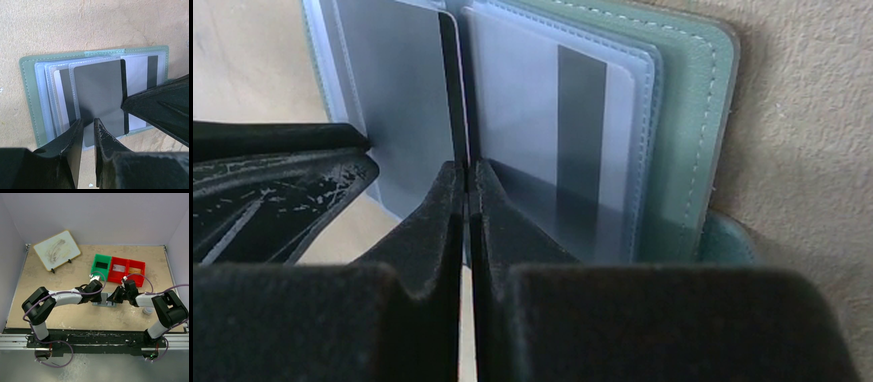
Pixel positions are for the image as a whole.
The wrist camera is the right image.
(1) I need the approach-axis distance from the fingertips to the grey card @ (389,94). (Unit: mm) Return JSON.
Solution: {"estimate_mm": 26}
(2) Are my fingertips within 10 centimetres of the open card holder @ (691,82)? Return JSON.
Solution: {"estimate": true}
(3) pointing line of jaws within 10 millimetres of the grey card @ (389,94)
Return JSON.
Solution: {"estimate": false}
